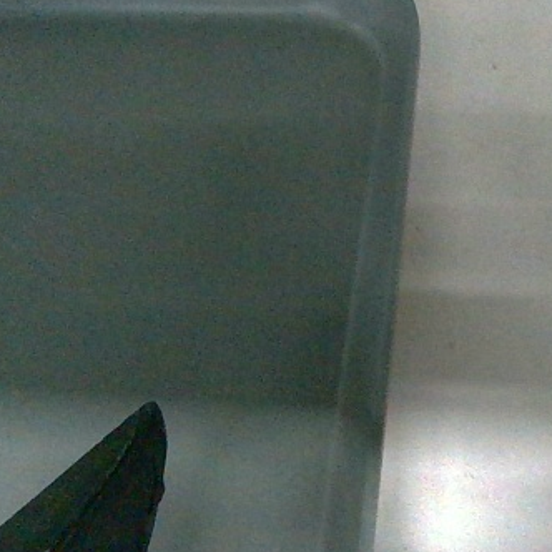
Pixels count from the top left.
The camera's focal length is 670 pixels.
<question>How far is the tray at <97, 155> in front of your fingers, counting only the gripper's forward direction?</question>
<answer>7.9 centimeters along the approach axis.</answer>
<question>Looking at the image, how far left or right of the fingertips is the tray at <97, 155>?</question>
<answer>7.8 centimeters to the left, approximately.</answer>
